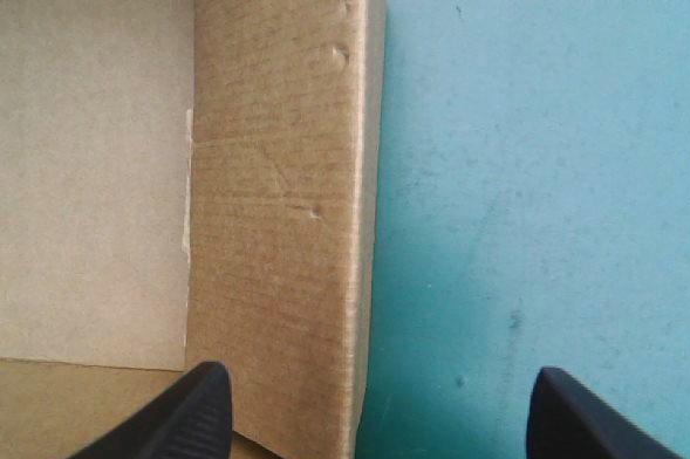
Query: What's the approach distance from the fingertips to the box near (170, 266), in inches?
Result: Measured along the approach axis, the fingertips are short of the box near (170, 266) by 5.8in.
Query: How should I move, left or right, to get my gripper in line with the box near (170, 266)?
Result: With the gripper as reference, the box near (170, 266) sits to the left.
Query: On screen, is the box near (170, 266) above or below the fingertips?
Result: In the photo, the box near (170, 266) is above the fingertips.
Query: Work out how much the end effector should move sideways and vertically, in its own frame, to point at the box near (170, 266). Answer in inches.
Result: In gripper coordinates, pointing the fingers straight at the box near (170, 266) calls for a shift of 3.8in left and 1.1in down.
